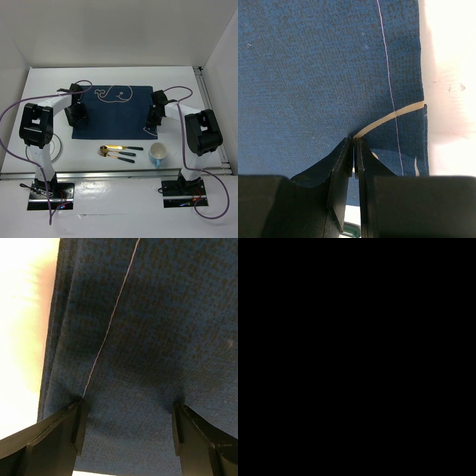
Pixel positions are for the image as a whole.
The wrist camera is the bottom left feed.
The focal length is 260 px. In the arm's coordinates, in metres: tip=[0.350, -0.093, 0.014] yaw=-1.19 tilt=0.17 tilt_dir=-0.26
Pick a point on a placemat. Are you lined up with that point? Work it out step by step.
Placemat: pixel (204, 317)
Going straight down, the gripper lands at: (127, 407)
Error right in the picture ≈ 0.036 m
Error up in the picture ≈ 0.057 m
Picture right, in the arm's axes = (cos(yaw), sin(yaw)) = (cos(-1.19), sin(-1.19)) = (0.372, -0.928)
Picture up, in the arm's axes = (-sin(yaw), cos(yaw)) = (0.928, 0.372)
Move = error right · picture right + error up · picture up = 0.036 · (0.372, -0.928) + 0.057 · (0.928, 0.372) = (0.066, -0.012) m
Target = tip + move = (0.350, -0.093) + (0.066, -0.012) = (0.416, -0.105) m
Distance to move = √(0.066² + (-0.012)²) = 0.067 m
Lined up (within 0.02 m)? 0.067 ≥ 0.02, so no
